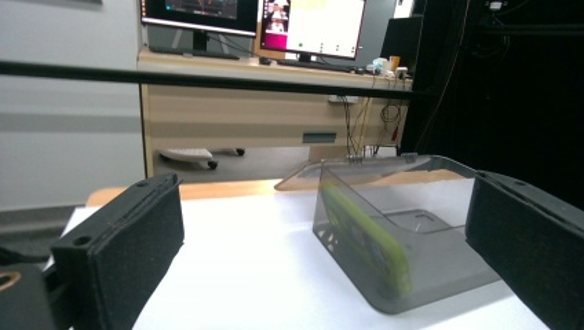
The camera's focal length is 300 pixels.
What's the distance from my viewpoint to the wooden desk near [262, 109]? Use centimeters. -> Roughly 153.5 centimeters
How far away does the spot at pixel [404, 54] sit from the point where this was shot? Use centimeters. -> Roughly 201.4 centimeters
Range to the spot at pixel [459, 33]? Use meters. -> Roughly 1.338 meters
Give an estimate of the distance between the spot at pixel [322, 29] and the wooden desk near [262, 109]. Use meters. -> Roughly 0.681 meters
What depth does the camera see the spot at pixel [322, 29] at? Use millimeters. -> Roughly 1794 millimeters
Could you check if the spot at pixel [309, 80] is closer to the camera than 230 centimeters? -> Yes
